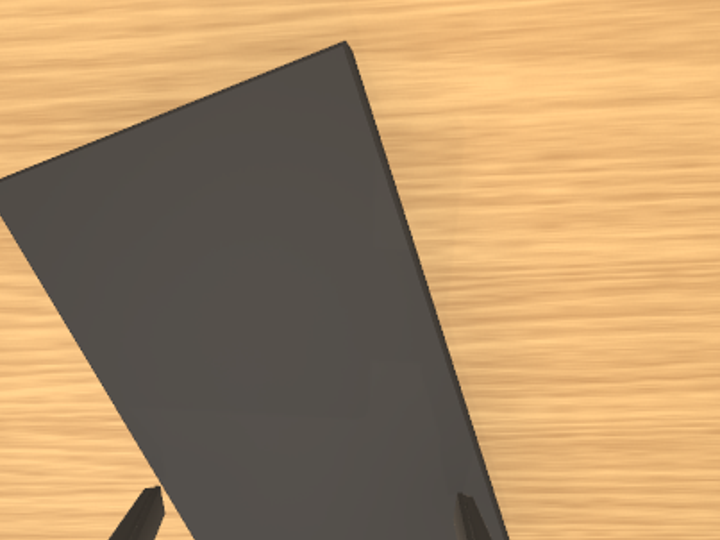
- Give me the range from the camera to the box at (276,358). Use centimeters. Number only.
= 13.2
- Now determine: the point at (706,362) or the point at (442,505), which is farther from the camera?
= point at (706,362)
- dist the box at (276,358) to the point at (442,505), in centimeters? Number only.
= 6.2
